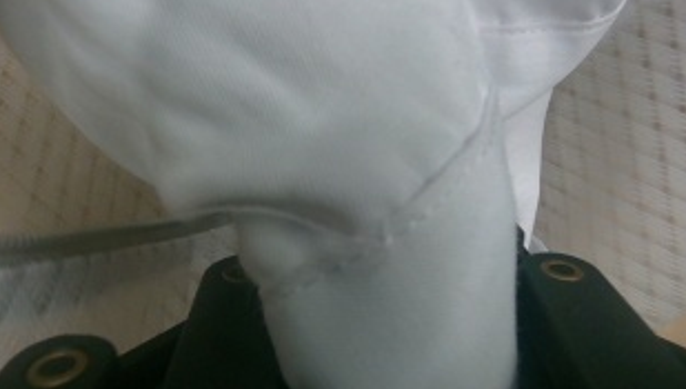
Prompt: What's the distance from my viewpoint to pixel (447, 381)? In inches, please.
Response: 2.5 in

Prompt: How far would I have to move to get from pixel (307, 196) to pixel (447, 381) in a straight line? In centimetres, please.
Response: 3.1 cm

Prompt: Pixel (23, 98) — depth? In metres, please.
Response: 0.132 m

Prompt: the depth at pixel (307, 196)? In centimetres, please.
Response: 6.7 cm

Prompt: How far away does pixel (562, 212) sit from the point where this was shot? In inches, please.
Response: 7.0 in

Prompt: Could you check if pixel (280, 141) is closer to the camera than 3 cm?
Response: nope

